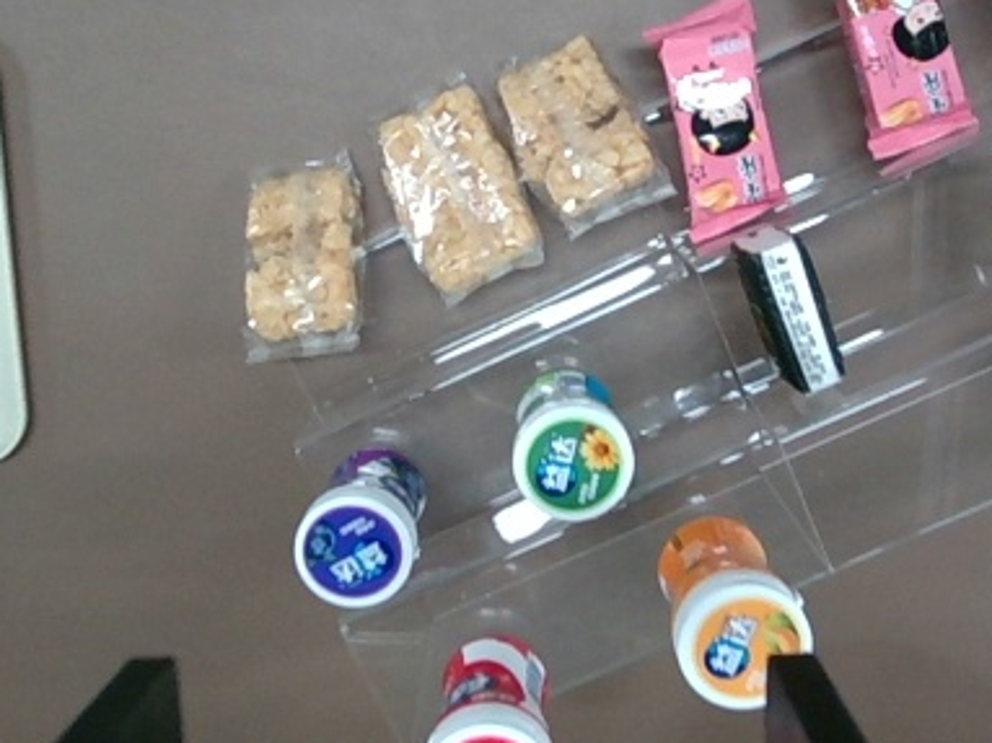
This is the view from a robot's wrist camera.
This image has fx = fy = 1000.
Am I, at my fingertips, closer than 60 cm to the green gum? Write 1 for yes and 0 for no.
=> 1
